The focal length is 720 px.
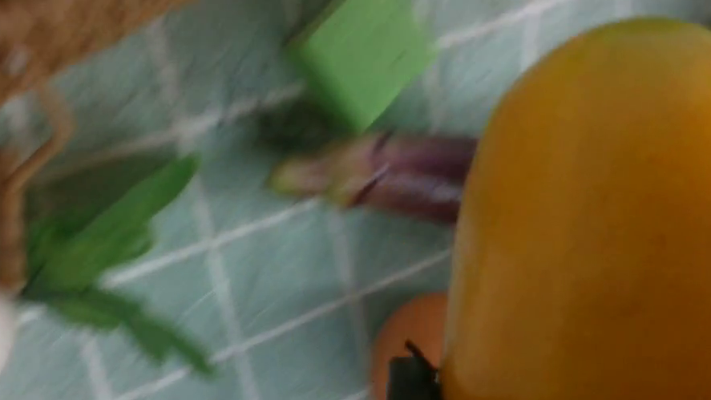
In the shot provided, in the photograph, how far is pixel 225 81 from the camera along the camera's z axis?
0.27 meters

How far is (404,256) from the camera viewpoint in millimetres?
303

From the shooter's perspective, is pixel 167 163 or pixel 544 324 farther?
pixel 167 163

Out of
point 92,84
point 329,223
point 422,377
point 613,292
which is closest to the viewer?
point 613,292

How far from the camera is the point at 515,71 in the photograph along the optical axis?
31.2 cm

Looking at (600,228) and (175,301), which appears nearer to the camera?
(600,228)

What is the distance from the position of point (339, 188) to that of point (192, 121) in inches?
2.31

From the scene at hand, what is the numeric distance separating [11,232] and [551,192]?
0.18 metres

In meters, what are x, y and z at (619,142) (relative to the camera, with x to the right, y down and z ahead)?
(0.030, -0.007, 0.084)

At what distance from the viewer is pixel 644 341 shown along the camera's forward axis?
8.0 centimetres

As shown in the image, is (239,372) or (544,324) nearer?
(544,324)

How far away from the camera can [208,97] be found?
263 mm

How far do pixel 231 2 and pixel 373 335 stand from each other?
14.3cm

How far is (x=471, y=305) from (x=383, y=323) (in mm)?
211

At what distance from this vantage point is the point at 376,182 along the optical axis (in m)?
0.26

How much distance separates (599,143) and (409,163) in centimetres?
17.5

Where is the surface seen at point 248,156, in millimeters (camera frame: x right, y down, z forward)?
(-40, -16, 271)

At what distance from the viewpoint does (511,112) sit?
9.6 cm

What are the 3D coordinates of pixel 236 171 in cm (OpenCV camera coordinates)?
(-4.4, -1.1, 27.0)

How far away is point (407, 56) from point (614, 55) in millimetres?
168

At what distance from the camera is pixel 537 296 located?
86 millimetres

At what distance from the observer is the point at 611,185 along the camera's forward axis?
8.3 centimetres

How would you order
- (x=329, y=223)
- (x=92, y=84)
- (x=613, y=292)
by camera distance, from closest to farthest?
1. (x=613, y=292)
2. (x=92, y=84)
3. (x=329, y=223)
